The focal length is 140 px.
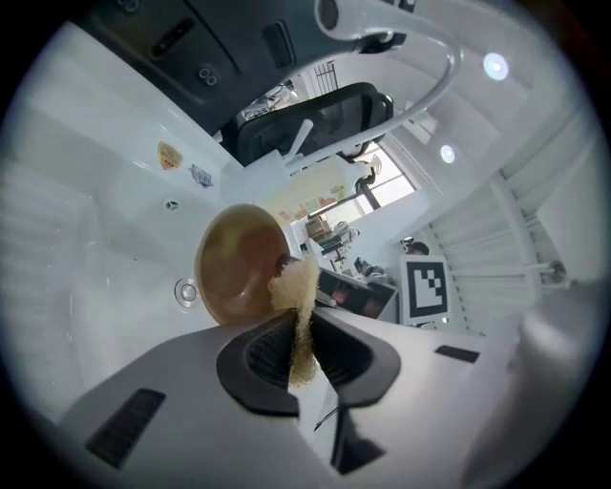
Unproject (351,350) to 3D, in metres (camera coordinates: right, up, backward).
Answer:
(0.025, -0.057, -0.062)

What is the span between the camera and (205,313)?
22.6 centimetres

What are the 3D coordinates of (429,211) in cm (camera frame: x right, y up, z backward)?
(219.3, 51.1, -202.2)

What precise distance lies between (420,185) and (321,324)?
5798 millimetres

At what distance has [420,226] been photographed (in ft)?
8.028

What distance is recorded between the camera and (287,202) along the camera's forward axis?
292 millimetres

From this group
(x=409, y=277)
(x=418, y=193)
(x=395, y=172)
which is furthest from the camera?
(x=395, y=172)

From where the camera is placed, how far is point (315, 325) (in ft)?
0.305

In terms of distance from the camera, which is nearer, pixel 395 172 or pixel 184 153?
pixel 184 153

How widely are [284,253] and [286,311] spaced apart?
0.270 ft

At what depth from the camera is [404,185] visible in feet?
14.427

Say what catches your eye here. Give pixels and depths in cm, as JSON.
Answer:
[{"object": "tan sponge", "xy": [299, 291], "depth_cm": 10.6}]

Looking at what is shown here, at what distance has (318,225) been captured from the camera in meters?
3.949

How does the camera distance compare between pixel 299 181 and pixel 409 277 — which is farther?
pixel 299 181

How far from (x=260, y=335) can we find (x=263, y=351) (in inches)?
0.45

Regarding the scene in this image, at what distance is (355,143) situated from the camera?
210 millimetres

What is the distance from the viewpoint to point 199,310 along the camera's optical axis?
0.712 ft

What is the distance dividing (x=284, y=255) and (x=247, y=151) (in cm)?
57.4
